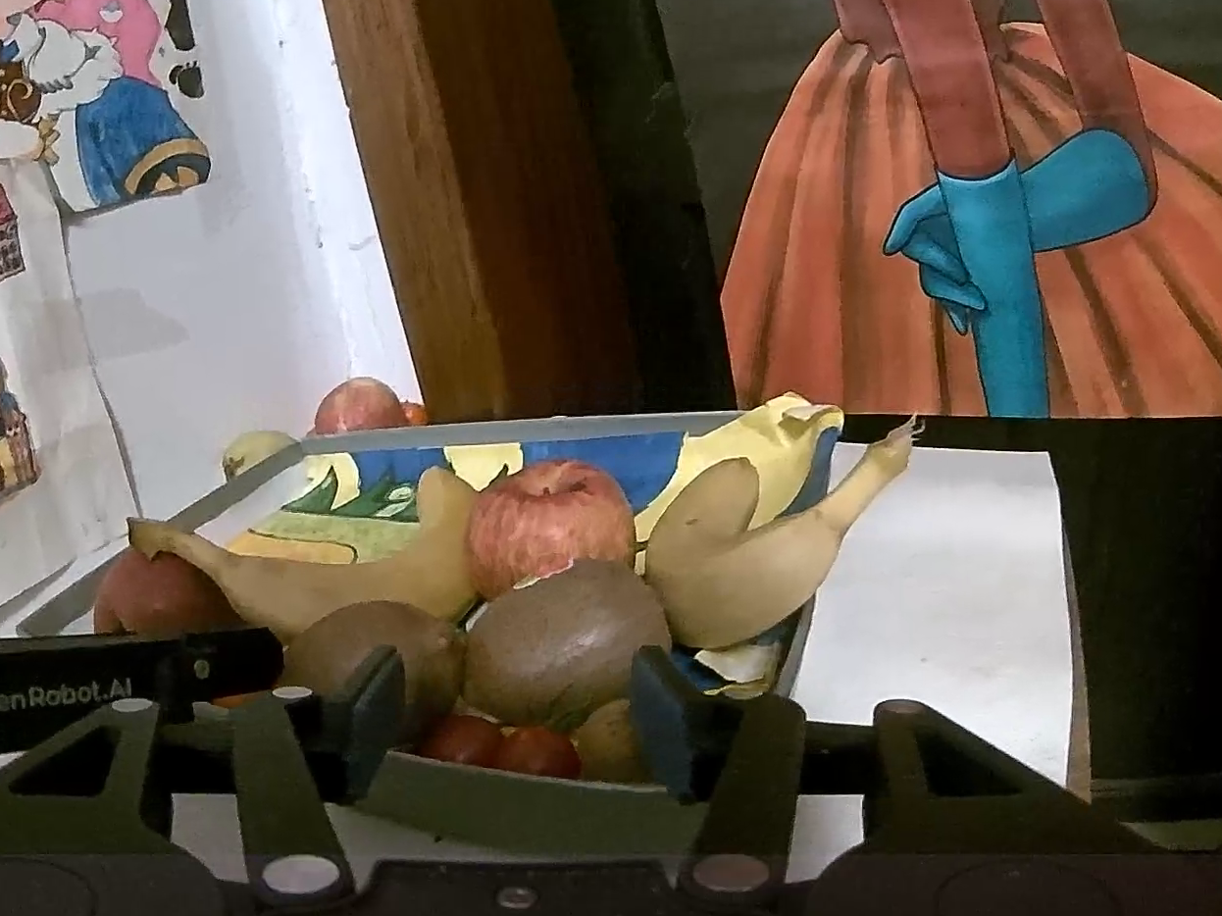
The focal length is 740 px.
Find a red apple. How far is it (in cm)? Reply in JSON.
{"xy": [544, 516], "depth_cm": 26.4}
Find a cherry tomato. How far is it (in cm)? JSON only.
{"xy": [462, 737], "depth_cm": 19.8}
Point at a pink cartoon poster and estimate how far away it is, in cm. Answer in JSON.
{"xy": [21, 3], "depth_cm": 31.7}
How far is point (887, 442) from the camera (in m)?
0.19
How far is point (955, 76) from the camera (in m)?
0.45
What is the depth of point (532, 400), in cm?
56.7
